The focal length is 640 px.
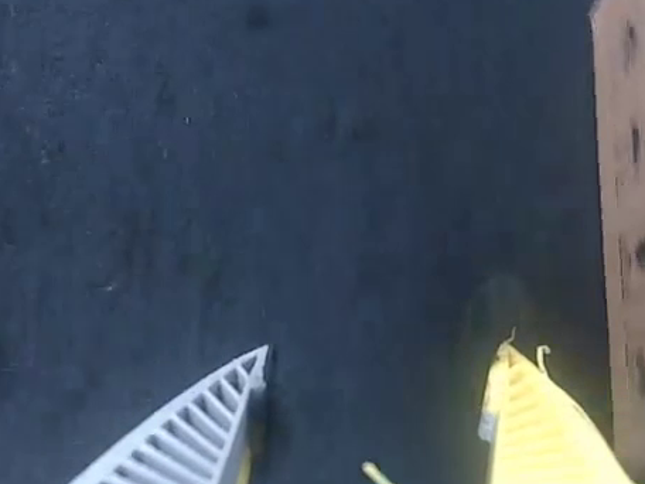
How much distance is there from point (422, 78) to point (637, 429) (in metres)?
0.122

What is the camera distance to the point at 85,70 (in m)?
0.219

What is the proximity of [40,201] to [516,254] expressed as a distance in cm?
15.1

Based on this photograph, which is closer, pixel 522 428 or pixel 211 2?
pixel 522 428

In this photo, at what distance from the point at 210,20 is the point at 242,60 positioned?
1.8 cm

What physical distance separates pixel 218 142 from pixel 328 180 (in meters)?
0.038

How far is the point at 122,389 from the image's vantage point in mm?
194

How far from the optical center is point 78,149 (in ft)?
0.698

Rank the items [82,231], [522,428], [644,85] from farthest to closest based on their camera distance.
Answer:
[82,231]
[644,85]
[522,428]

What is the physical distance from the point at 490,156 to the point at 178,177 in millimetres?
99

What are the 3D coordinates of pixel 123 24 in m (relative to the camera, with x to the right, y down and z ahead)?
(-0.066, -0.073, 0.222)

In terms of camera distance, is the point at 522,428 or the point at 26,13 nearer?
the point at 522,428

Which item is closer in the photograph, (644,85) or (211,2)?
(644,85)

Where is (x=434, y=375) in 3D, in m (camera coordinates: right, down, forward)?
(0.033, 0.039, 0.187)

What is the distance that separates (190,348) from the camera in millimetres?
196

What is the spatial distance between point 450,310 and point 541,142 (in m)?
0.061

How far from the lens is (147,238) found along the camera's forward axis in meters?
0.204

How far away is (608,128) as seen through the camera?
0.190m

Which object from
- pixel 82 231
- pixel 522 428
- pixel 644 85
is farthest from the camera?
pixel 82 231

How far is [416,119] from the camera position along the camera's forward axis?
206mm

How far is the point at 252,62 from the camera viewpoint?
215 mm

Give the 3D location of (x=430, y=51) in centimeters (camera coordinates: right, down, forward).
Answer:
(3.5, -6.2, 21.1)

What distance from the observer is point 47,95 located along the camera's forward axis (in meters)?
0.218
